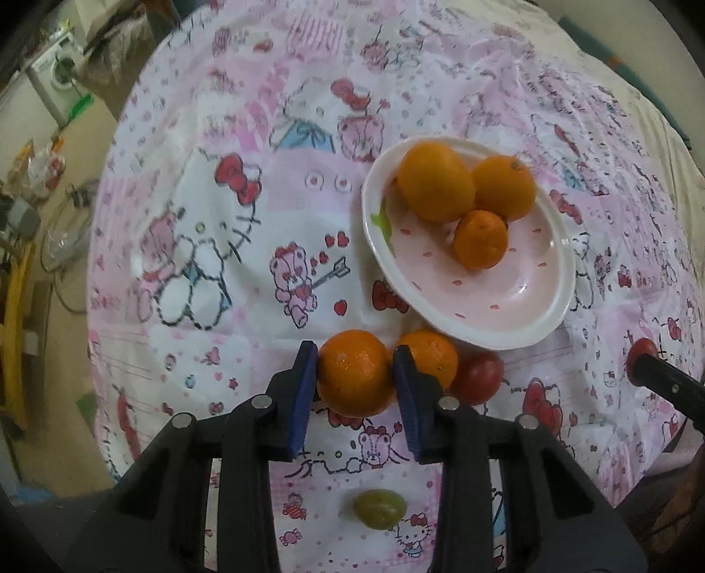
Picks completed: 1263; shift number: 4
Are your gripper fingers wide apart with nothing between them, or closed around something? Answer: They are closed around a round orange fruit.
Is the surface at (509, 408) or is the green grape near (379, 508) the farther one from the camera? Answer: That's the surface at (509, 408).
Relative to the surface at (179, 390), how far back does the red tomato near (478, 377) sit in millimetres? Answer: By about 22 millimetres.
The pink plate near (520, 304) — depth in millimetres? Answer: It's roughly 191 millimetres from the lens.
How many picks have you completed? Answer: 1263 picks
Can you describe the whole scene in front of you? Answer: A table is covered with a white and pink cartoon-print cloth, and a plate on it holds three orange fruits. Two more orange fruits, a couple of small red items and a small green oval item are outside the plate, with one of the orange fruits between my black gripper fingers. Off to the left, a floor with some cables and clutter is visible.
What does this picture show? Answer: It shows a black gripper at a table with a cartoon-patterned cloth, holding an orange fruit near a plate with more fruit on it.
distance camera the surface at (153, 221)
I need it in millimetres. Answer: Roughly 163 millimetres.
